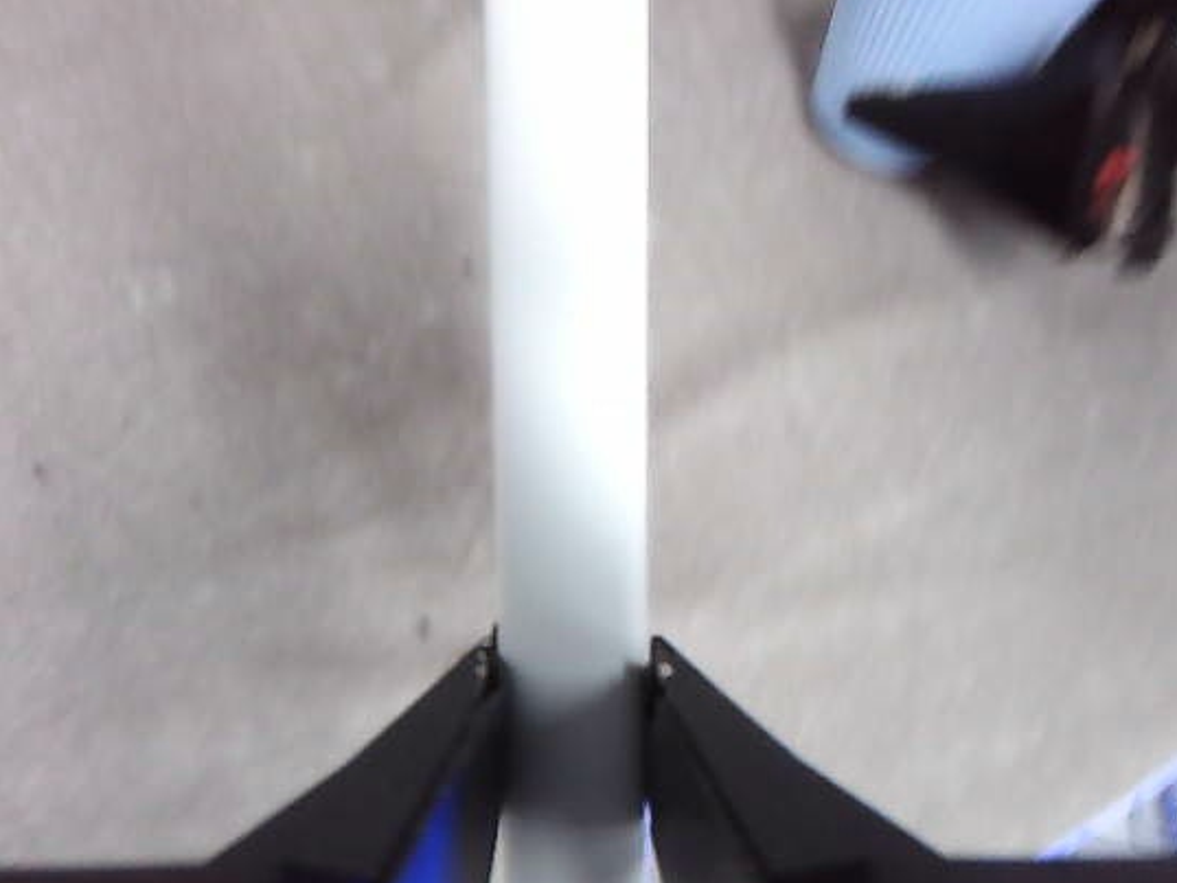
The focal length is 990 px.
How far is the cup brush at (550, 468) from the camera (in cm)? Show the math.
Actual size: about 1.8 cm
Edges: (495, 469), (648, 468)
Size in the image = sqrt((648 - 495)^2 + (469 - 468)^2) = 153 px
Distance from the camera = focal length * actual size / size in the image = 990 * 1.8 / 153 = 11.6 cm
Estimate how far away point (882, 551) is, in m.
0.319
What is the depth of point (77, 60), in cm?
33.9
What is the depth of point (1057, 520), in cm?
32.9
